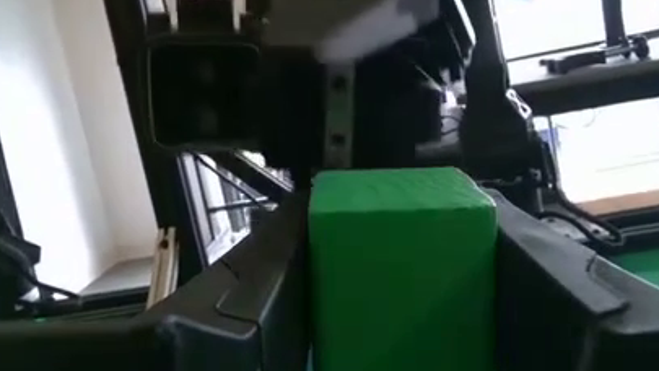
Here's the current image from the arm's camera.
camera depth of the green block at (401, 267) - 86 mm.
